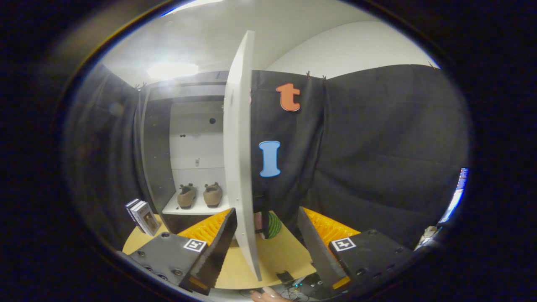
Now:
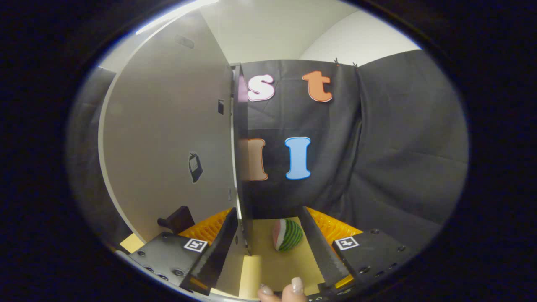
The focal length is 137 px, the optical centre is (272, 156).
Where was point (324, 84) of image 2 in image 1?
[294, 95]
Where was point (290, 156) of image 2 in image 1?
[263, 157]
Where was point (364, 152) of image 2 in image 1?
[325, 153]
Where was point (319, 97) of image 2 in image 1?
[288, 107]
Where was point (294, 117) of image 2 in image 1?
[267, 124]
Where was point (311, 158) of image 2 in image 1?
[281, 158]
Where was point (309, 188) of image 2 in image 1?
[280, 184]
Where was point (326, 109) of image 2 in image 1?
[294, 117]
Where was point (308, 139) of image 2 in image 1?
[278, 143]
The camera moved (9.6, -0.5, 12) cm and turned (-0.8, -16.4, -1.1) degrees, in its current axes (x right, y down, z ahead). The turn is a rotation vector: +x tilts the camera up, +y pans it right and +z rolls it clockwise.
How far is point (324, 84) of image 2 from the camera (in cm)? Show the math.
In image 1: (294, 95)
Lens distortion: too large to triangulate
Depth by eye ≈ 62.9 cm
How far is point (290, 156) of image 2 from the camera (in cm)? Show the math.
In image 1: (263, 157)
Lens distortion: small
Without the rotation = (263, 157) rotated by (0.8, 16.4, 1.1) degrees = (303, 155)
Parallax in x = 303 - 290 = 13 px
Pixels from centre = 303 - 272 = 31 px
Depth = (focal length × move right - pixels from centre × move ahead) / parallax = (137 × 9.6 - 31 × 12) / 13 = (1315.2 - 372) / 13 = 943.2 / 13 = 72.6 cm
